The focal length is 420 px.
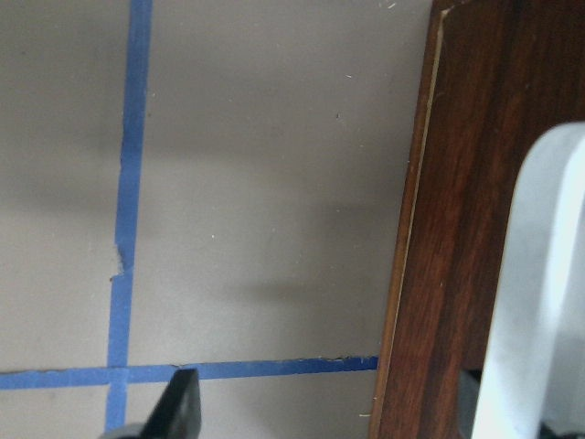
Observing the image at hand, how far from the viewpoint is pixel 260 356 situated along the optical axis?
0.823 ft

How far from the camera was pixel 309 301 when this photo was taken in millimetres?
256

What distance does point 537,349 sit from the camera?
0.102 metres

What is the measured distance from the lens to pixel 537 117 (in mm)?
180

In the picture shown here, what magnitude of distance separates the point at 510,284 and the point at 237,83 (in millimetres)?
168

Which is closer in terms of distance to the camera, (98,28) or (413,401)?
(98,28)

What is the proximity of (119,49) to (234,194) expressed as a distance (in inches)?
3.51

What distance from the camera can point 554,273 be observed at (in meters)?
0.101

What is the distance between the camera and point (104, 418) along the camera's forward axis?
0.736 feet

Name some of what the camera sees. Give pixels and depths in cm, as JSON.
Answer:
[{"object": "handle", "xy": [540, 293], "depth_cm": 10.1}]

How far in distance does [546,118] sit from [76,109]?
20.9cm

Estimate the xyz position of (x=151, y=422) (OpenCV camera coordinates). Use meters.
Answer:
(-0.039, 0.055, 0.112)

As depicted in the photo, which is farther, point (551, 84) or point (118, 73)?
point (118, 73)

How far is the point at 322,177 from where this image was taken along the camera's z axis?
24.7 centimetres

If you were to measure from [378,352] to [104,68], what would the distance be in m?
0.231

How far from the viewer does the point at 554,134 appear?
10.6cm

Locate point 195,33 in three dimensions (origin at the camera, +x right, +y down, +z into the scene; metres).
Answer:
(-0.051, -0.092, 0.211)

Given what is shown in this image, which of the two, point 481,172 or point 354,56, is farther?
point 354,56
